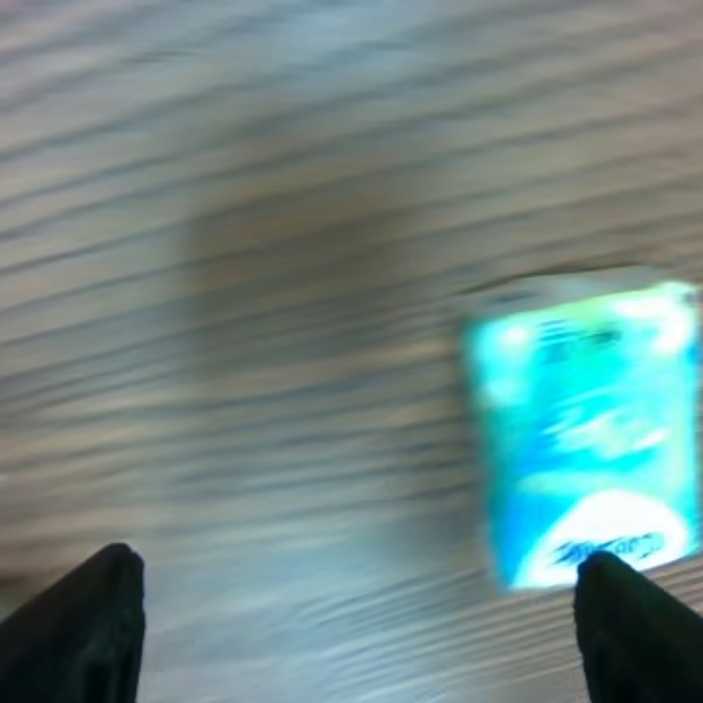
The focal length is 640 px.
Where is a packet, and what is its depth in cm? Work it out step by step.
Location: (580, 338)
Opposite edges: (480, 437), (696, 416)
Span in pixels = √((696 − 480)² + (437 − 416)²) = 217 px
Physical span ≈ 5.0 cm
Distance from the camera = focal length × physical span ÷ span in pixels = 640 × 5.0 ÷ 217 = 14.7 cm
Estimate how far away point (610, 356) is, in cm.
14.0
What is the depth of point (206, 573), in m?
0.177
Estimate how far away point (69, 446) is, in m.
0.162
